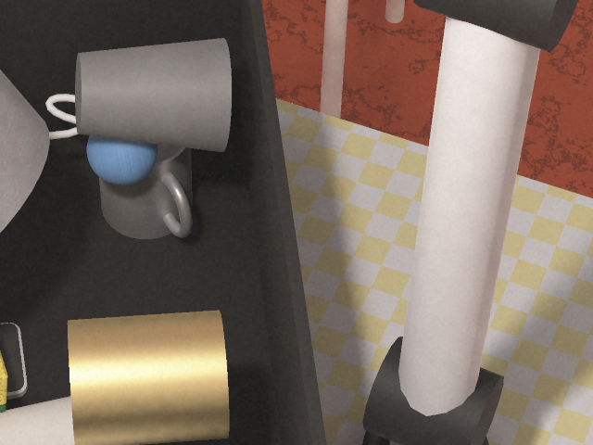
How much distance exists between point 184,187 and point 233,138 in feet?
0.371

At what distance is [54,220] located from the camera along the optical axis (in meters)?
1.644

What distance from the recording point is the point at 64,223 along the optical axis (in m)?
1.641

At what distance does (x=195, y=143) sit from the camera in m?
1.481

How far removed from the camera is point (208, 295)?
1598 millimetres

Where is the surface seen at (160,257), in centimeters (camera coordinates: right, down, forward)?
(-11.5, 2.9, 162.2)

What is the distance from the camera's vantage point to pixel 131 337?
1.339m

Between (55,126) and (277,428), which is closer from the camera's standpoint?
(277,428)

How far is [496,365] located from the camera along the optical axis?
156.5cm

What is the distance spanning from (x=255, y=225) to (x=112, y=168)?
162 millimetres

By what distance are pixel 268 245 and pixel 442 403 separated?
8.30 inches

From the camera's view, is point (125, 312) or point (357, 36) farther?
point (357, 36)

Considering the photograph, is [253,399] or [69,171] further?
[69,171]

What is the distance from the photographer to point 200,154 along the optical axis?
1695 millimetres

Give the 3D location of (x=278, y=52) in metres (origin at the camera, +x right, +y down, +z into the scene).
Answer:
(-0.027, -0.257, 2.894)

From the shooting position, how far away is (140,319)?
53.49 inches

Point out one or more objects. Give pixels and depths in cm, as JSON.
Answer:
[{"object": "mug", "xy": [148, 378], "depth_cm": 132.7}]

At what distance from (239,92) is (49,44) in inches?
6.97
